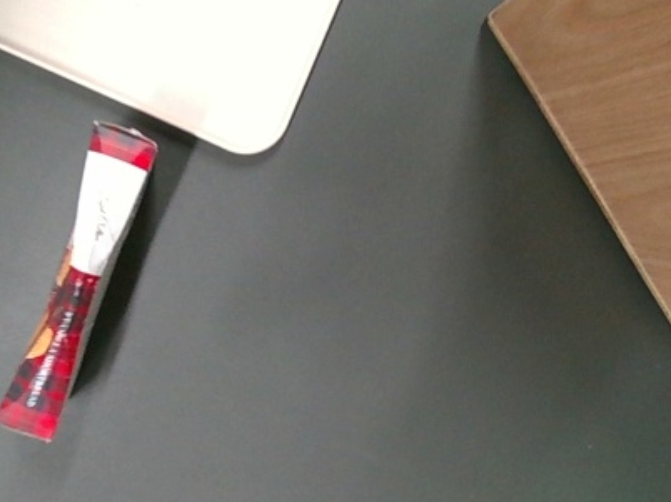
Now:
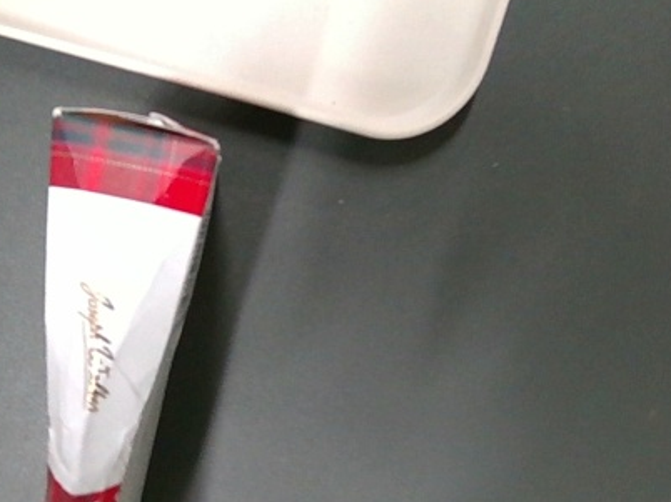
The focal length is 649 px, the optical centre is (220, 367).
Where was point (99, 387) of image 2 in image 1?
[99, 230]
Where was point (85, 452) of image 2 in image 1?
[91, 255]
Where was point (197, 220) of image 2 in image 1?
[145, 173]
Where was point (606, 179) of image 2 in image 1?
[341, 188]
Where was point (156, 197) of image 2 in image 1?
[130, 161]
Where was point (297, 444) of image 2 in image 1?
[180, 303]
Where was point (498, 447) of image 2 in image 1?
[281, 317]
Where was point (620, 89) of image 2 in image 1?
[349, 146]
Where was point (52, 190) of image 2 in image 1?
[90, 152]
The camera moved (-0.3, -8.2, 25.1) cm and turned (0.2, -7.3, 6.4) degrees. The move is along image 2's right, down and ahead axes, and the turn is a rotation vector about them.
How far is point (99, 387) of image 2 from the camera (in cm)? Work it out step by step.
Same point in image 1: (99, 230)
Lens distortion: small
Without the rotation = (99, 230) rotated by (-0.2, 7.3, -6.4) degrees = (169, 244)
Disparity in y = 244 - 387 = -143 px
Pixels from centre = 244 - 367 = -123 px
Depth = (focal length * move down - pixels from centre * move ahead) / disparity = (649 * (-8.2) - (-123) * 25.1) / (-143) = (-5321.8 - (-3087.3)) / (-143) = -2234.5 / (-143) = 15.6 cm
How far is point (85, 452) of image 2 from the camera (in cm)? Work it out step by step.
Same point in image 1: (91, 255)
Lens distortion: small
Without the rotation = (91, 255) rotated by (-0.2, 7.3, -6.4) degrees = (164, 270)
Disparity in y = 270 - 452 = -182 px
Pixels from centre = 270 - 367 = -97 px
Depth = (focal length * move down - pixels from centre * move ahead) / disparity = (649 * (-8.2) - (-97) * 25.1) / (-182) = (-5321.8 - (-2434.7)) / (-182) = -2887.1 / (-182) = 15.9 cm
